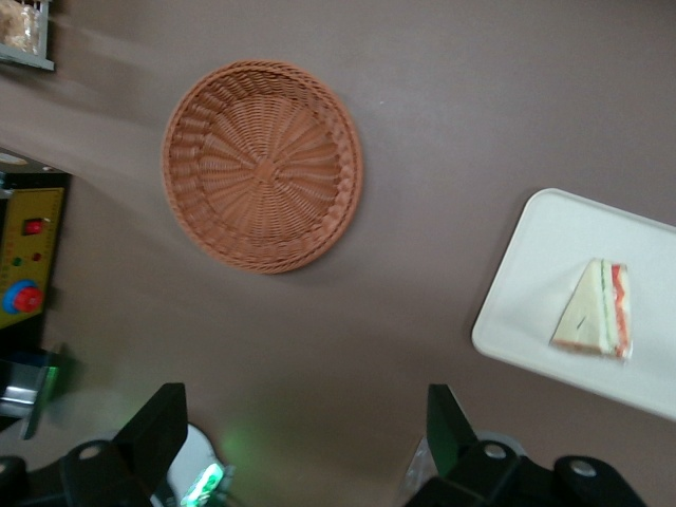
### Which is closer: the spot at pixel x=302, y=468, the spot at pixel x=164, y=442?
the spot at pixel x=164, y=442

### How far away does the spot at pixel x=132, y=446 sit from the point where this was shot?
11.1 centimeters

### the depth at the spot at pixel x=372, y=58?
57.5 centimeters

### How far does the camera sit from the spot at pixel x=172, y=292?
69.0 centimeters

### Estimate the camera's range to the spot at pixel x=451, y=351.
64.9 centimeters

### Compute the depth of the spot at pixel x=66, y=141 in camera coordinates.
65.8 centimeters

